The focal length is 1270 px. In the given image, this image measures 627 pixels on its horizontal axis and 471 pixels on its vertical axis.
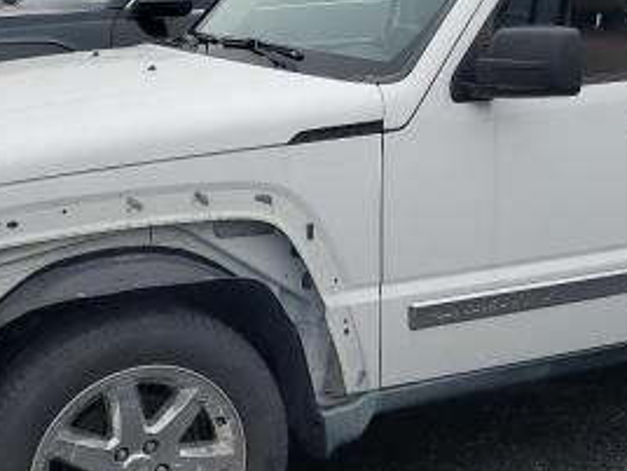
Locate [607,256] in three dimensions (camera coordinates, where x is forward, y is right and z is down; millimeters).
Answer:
(4004, 936, 68)

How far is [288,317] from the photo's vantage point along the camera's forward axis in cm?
355

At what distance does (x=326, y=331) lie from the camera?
3.59 metres

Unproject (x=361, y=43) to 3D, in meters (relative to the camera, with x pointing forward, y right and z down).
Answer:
(3.88, 0.15, -0.59)

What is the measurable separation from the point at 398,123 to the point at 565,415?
6.02 feet

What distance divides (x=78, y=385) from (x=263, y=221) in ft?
2.08

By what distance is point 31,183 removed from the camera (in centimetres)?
313

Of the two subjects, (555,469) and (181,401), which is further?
(555,469)

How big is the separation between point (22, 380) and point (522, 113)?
162 cm

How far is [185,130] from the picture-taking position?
3.31 metres

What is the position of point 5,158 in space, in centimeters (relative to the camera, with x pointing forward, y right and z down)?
(313, -74, -19)

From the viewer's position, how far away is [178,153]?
3.28 m

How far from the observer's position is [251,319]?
11.8 ft

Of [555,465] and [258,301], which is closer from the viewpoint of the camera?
[258,301]

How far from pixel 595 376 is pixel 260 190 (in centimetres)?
247

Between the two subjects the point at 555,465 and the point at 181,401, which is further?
the point at 555,465

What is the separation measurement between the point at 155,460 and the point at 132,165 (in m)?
0.79

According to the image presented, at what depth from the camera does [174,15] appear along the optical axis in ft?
18.0

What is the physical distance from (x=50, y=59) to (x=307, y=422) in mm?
1665

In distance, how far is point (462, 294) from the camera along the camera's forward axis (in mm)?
3729

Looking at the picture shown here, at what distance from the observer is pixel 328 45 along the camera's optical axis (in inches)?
157
